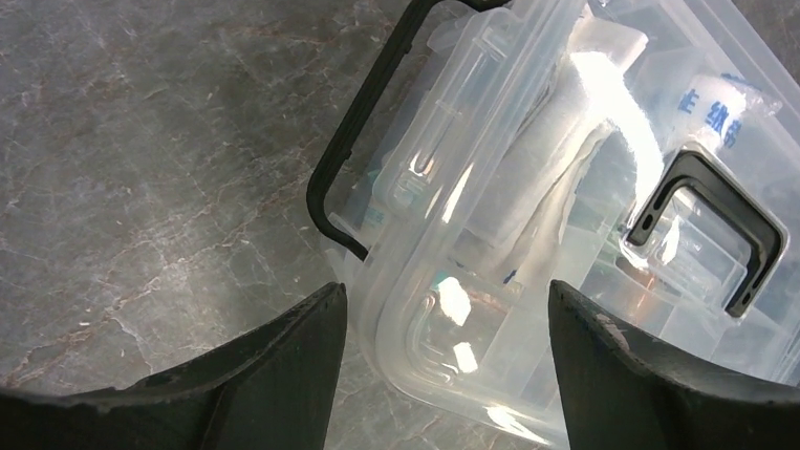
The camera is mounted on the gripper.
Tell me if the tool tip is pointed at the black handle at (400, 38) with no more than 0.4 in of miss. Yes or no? No
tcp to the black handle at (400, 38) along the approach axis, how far About 6.1 in
